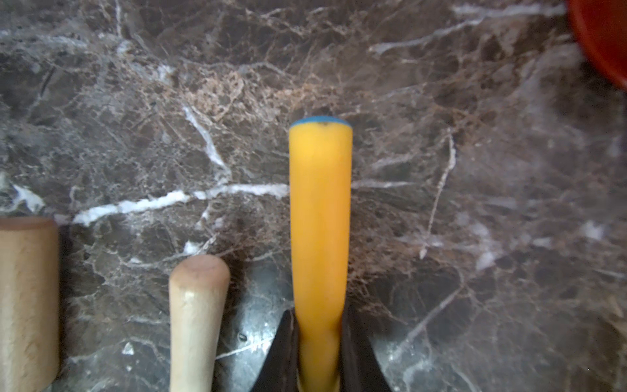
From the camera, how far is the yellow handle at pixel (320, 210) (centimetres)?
It's 8 cm away.
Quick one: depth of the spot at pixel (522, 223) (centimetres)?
Looks like 9 cm.
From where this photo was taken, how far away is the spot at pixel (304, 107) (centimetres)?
The spot at pixel (304, 107) sits about 10 cm away.
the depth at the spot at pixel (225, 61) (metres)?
Maybe 0.11 m.
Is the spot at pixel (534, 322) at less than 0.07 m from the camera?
no
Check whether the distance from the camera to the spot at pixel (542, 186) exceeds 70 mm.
yes
